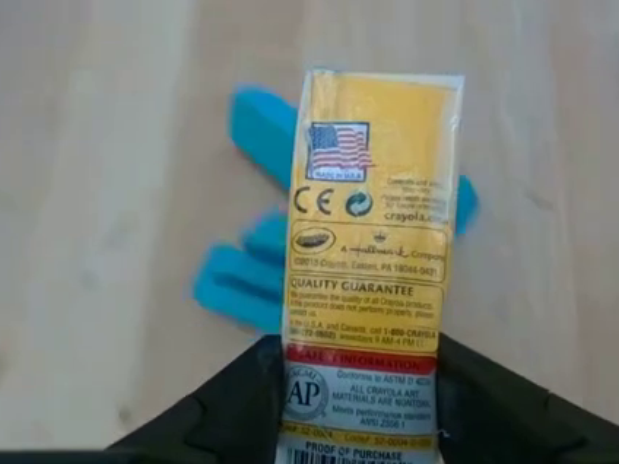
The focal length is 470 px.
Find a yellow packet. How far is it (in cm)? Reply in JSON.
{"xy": [371, 248], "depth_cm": 9.5}
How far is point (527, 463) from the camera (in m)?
0.06
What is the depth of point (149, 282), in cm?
16.9
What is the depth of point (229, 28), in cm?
19.8
